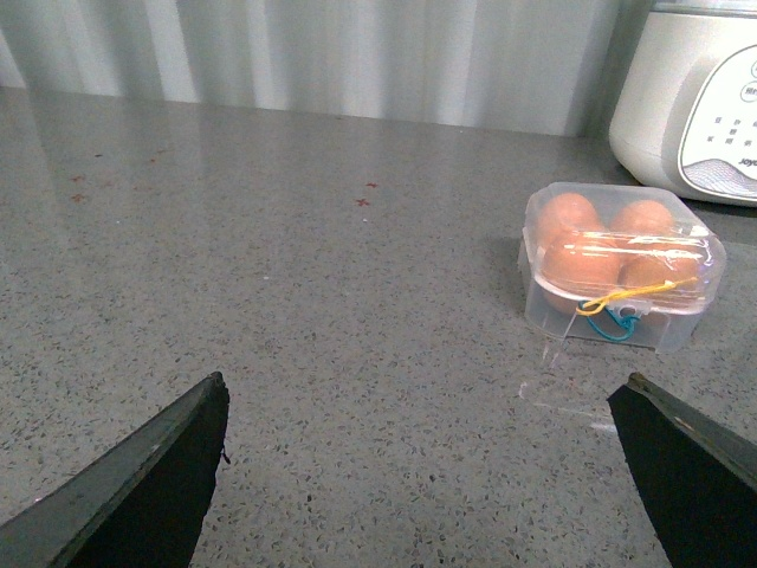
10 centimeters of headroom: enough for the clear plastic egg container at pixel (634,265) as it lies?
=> Yes.
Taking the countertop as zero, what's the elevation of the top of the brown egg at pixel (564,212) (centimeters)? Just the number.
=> 6
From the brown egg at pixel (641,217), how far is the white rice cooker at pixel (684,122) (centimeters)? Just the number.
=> 21
